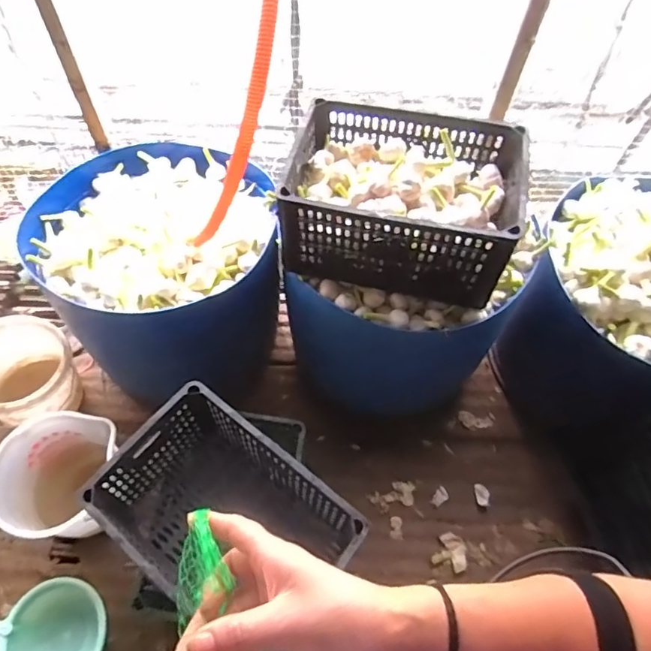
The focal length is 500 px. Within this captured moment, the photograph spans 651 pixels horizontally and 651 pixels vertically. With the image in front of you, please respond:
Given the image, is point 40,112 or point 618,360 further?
point 40,112

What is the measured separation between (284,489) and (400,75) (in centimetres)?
182.9

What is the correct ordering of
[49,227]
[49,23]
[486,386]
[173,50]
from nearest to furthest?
[49,23] < [49,227] < [486,386] < [173,50]

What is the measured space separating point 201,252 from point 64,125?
148.5cm

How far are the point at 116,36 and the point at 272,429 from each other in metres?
1.826

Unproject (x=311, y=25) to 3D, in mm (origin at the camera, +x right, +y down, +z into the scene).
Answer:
(-64, -1301, 2142)

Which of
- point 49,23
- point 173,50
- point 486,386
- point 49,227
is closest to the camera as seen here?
point 49,23

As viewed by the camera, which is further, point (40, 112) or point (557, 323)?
point (40, 112)

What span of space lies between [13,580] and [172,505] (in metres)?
0.506

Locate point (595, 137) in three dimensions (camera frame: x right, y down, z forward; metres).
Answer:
(0.852, -0.594, 1.604)

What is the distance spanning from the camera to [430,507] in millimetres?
1305

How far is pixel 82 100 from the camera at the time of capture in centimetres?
116.8

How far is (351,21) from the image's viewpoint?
206.2 cm

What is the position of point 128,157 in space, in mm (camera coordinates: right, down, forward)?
(-528, -449, 1298)

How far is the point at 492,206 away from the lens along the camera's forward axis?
98.3cm

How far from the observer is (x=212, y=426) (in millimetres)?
1095

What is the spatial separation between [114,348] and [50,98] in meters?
1.473

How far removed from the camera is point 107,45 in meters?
2.007

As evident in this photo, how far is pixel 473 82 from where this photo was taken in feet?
6.472

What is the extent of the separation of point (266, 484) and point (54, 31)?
107.5cm

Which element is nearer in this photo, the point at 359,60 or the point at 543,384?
the point at 543,384

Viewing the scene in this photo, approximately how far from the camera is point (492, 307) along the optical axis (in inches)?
41.94

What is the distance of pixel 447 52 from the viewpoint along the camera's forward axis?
1.967 metres
